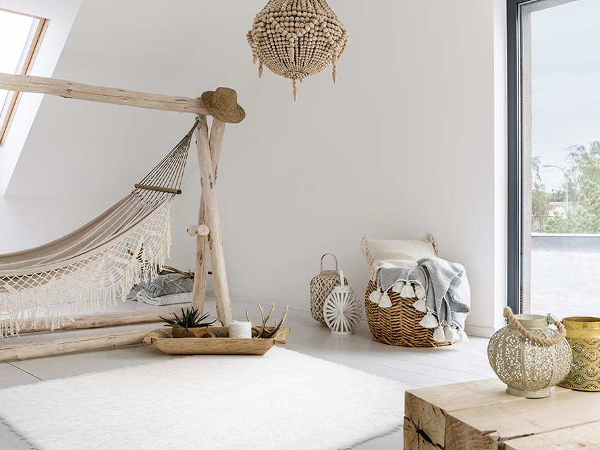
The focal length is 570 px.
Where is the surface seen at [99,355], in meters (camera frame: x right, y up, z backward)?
(-1.00, -0.65, -2.89)

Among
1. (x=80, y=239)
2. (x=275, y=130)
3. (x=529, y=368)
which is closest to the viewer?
(x=529, y=368)

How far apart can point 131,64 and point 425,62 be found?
7.19 feet

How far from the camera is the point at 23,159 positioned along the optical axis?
4.52 meters

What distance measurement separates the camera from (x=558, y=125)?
307 centimetres

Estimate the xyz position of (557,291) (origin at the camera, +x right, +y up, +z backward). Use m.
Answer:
(1.39, -0.36, -3.08)

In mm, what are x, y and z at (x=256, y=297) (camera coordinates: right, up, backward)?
(-356, -586, -4677)

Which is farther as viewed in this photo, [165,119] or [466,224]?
[165,119]

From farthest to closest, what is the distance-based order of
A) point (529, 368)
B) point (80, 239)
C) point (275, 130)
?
point (275, 130) > point (80, 239) > point (529, 368)

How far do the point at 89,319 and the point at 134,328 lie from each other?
28 cm

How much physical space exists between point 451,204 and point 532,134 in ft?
1.92

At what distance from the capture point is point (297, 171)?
4279 millimetres

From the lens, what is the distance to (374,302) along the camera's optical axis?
120 inches

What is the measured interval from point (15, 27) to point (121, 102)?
1737 millimetres

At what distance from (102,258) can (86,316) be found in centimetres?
64

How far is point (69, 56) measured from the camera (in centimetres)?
395

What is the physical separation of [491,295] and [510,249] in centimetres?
29

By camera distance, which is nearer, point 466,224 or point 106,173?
point 466,224

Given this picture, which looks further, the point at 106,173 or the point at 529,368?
the point at 106,173

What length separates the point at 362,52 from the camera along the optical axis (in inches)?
149

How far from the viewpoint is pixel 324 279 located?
3531 millimetres

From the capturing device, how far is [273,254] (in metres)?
4.51

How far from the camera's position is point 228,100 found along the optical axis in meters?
3.10
